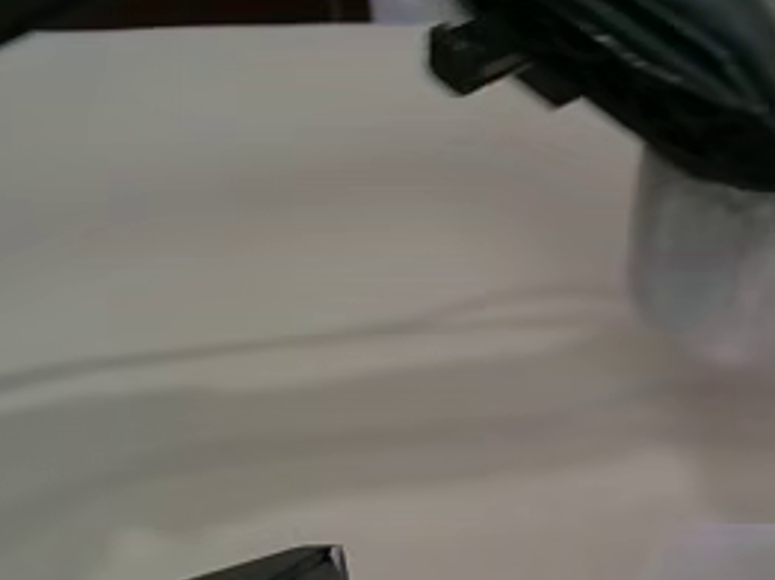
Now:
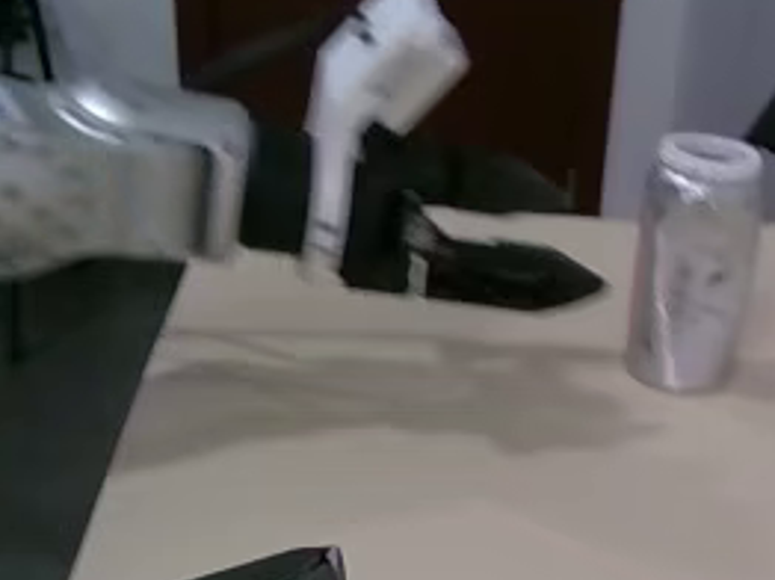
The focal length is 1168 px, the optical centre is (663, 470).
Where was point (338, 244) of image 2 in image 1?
moved
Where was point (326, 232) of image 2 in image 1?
moved
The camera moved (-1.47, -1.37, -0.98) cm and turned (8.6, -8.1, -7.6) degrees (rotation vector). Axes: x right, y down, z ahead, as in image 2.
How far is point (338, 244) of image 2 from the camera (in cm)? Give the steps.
Same point in image 1: it moved, so can't triangulate
Depth ≈ 42.4 cm
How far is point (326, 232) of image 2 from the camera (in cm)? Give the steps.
Same point in image 1: it moved, so can't triangulate
Depth ≈ 42.1 cm
